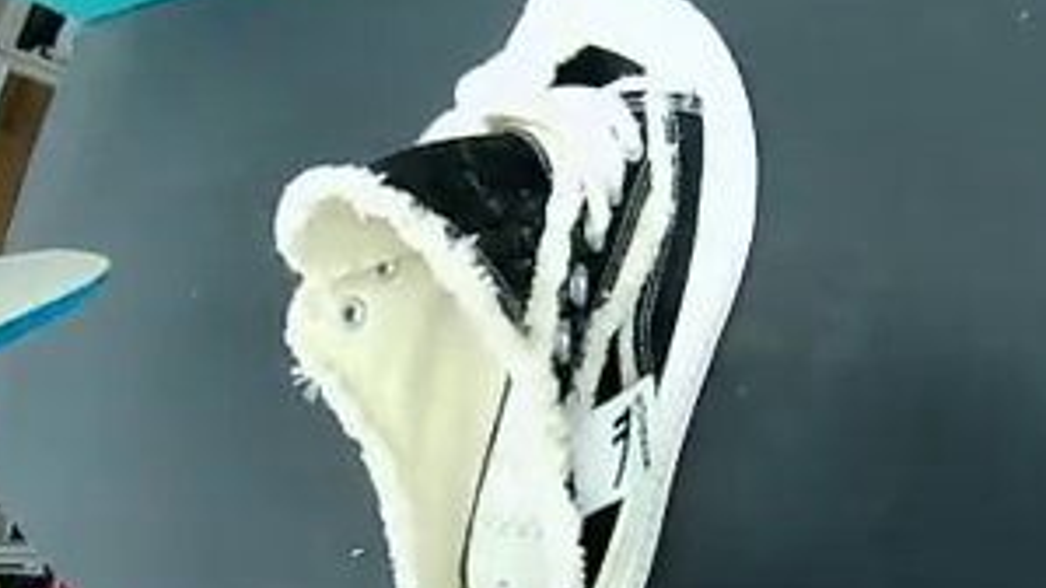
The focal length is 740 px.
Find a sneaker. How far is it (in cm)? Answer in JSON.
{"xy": [519, 285], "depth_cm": 17.2}
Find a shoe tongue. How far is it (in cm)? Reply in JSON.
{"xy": [488, 187], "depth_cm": 18.4}
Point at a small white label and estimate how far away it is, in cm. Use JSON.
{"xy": [610, 449], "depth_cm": 21.2}
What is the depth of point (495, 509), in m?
0.261
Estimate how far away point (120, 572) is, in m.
0.424
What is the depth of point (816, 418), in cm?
23.5
